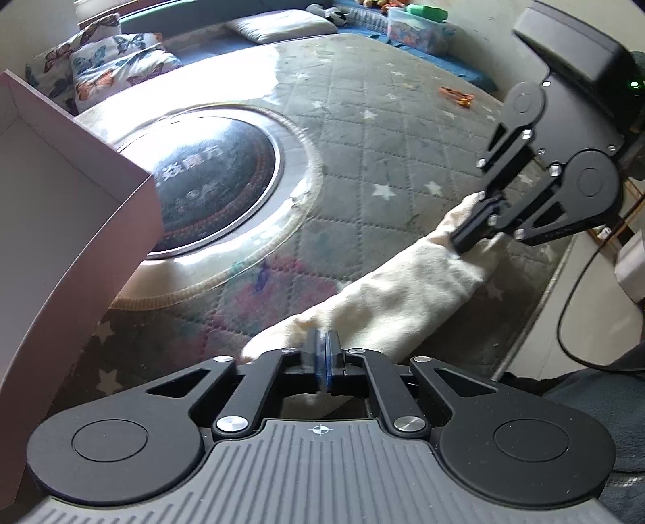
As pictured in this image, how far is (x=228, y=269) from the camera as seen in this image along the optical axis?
0.767ft

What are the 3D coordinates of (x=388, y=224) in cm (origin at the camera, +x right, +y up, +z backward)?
(6.1, 4.0, -26.7)

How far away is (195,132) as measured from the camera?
34.1cm

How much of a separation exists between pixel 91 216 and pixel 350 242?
0.244 metres

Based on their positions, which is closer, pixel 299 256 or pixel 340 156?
pixel 299 256

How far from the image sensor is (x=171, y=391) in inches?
2.90

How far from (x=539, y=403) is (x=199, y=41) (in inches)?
89.70

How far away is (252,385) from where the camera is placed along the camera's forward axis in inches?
3.17

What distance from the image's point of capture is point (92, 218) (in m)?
0.219

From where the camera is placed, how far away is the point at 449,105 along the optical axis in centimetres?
42.5

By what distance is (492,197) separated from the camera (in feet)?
0.652

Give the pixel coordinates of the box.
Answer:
(60, 225)

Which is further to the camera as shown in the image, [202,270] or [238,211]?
[238,211]

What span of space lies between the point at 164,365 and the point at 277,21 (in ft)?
6.965

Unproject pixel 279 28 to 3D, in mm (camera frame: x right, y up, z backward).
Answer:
(-256, 1480, -1421)

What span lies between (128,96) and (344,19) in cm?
217.0

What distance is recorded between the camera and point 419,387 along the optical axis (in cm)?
8.7

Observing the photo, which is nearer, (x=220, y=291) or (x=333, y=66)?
(x=220, y=291)
